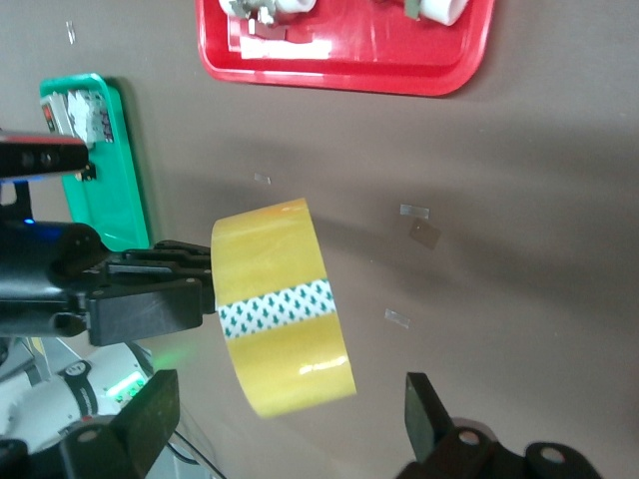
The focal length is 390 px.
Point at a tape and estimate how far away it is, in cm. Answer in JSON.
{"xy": [274, 293], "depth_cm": 19.4}
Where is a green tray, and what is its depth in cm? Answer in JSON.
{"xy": [107, 204], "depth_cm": 77.1}
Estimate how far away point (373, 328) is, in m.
0.471
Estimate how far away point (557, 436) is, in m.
0.375
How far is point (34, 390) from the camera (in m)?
0.797
